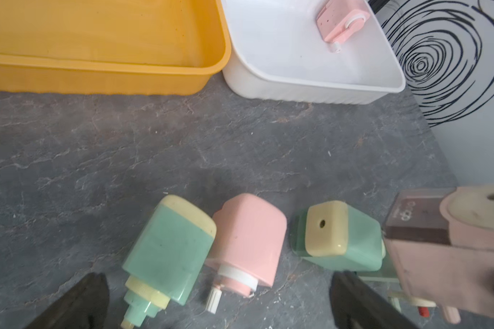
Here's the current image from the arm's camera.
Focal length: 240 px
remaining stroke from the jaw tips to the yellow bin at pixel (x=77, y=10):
11.5 inches
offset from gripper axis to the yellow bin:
7.2 inches to the left, 3.7 inches up
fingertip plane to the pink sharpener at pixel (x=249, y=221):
4.0 inches
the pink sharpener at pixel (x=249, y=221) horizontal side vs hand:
right
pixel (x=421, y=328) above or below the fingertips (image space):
below
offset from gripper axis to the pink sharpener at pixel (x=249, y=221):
1.2 inches to the right, 2.6 inches down
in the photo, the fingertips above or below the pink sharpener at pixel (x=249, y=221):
below
